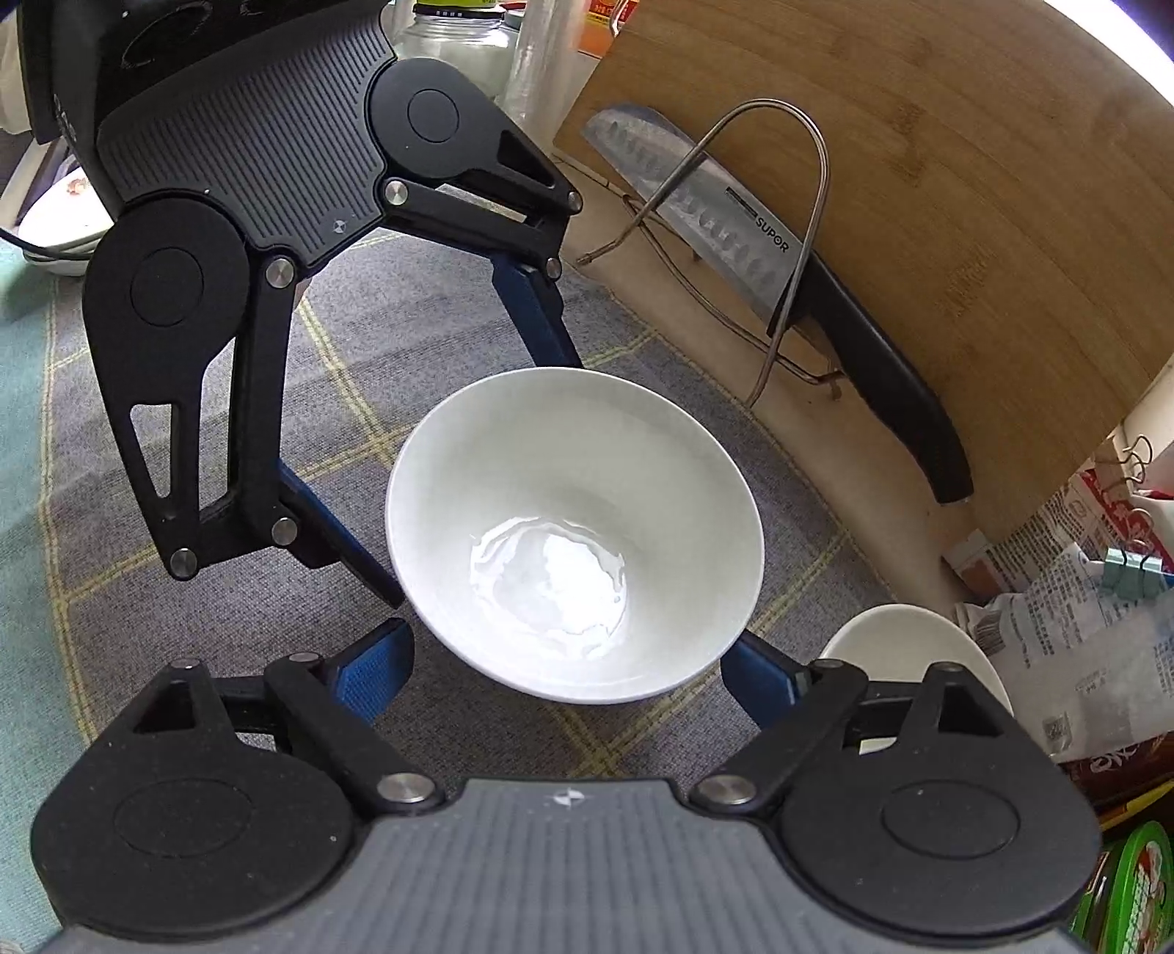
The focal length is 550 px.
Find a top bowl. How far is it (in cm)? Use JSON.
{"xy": [577, 538], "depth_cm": 18.0}
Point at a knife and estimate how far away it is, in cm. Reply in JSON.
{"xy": [711, 210], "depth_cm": 24.0}
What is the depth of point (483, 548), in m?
0.168
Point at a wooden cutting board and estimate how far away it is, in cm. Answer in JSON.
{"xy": [980, 240], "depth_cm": 16.4}
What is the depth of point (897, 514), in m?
0.255
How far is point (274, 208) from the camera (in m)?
0.099
